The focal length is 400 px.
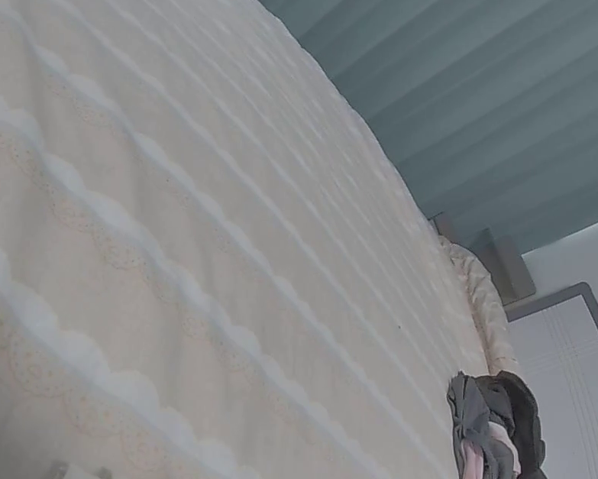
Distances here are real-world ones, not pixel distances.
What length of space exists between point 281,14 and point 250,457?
1416 millimetres

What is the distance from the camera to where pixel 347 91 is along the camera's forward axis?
4.813 feet

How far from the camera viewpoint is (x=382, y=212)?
0.772m

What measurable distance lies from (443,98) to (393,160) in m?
0.294

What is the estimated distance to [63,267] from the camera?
5.85 inches

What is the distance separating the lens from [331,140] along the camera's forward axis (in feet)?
2.327

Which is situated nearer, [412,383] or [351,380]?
[351,380]

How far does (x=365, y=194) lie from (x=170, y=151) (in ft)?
1.630

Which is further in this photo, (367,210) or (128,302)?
(367,210)

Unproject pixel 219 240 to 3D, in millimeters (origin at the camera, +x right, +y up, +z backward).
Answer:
(-52, 0, -264)

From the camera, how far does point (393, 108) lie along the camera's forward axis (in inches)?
59.19

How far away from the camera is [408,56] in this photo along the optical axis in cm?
139.5

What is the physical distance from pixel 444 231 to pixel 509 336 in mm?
678

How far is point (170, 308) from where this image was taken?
0.633 ft

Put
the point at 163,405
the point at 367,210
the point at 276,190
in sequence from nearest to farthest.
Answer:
the point at 163,405 < the point at 276,190 < the point at 367,210

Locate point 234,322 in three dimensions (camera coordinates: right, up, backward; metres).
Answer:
(-0.037, -0.049, -0.235)

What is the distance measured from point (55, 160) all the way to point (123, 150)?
0.054 metres

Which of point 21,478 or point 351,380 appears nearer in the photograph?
point 21,478

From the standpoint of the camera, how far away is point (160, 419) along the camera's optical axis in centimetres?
15.3

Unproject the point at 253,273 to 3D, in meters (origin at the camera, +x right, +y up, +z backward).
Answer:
(-0.031, -0.023, -0.279)

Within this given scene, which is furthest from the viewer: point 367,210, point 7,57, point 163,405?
point 367,210

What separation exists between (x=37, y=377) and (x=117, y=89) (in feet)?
0.700

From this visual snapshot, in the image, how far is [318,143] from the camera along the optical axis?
0.629 m
